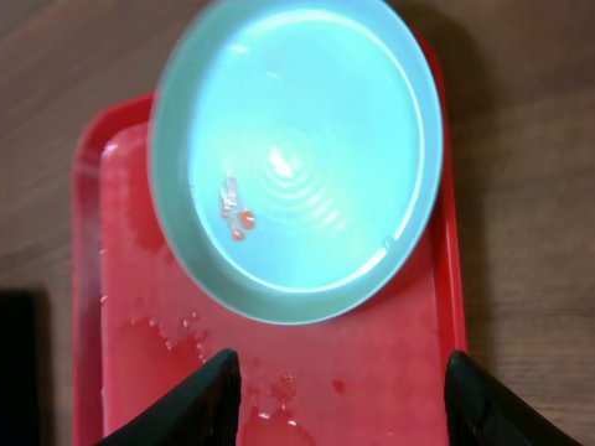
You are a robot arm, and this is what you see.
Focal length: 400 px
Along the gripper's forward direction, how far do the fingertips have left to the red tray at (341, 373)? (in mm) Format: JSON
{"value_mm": 94}
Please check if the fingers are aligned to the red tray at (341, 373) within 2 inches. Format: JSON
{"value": false}
